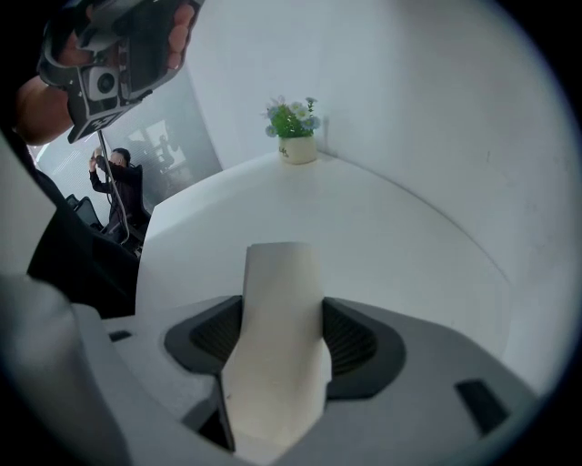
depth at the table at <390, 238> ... 18.9 centimetres
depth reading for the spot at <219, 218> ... 27.7 centimetres
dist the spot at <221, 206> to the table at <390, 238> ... 35.1 centimetres
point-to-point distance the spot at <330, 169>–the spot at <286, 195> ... 15.7 centimetres
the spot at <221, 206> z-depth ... 30.6 centimetres
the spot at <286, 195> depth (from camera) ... 29.6 centimetres
